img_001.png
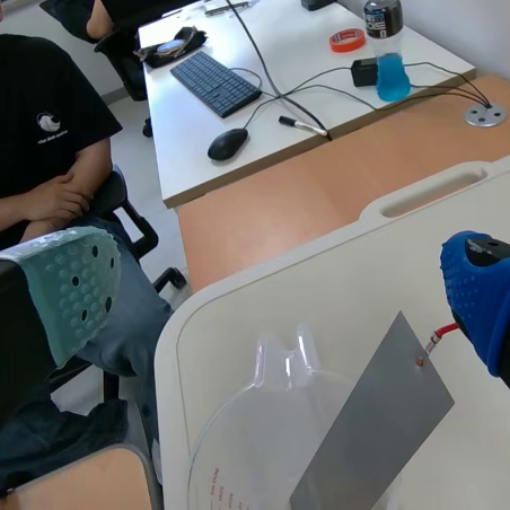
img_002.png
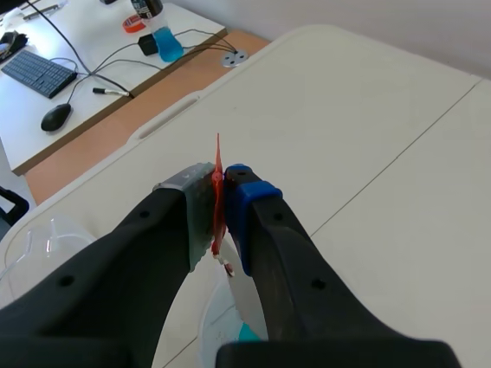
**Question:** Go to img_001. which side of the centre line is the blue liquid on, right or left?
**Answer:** Right.

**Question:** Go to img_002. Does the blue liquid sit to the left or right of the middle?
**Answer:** Left.

